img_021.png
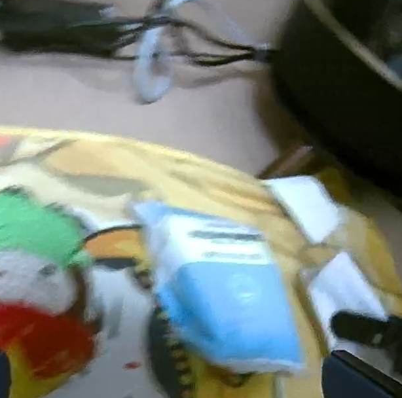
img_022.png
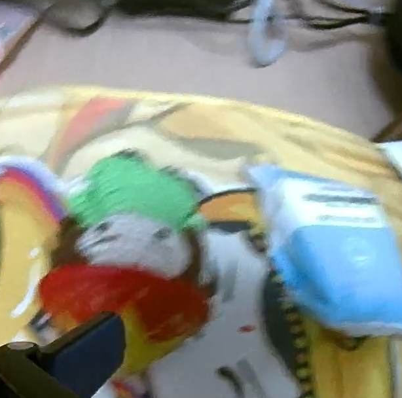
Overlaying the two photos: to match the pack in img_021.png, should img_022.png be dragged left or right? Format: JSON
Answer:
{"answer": "left"}
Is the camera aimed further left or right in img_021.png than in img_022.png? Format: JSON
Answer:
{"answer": "right"}
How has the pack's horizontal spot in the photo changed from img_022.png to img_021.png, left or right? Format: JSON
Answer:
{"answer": "left"}
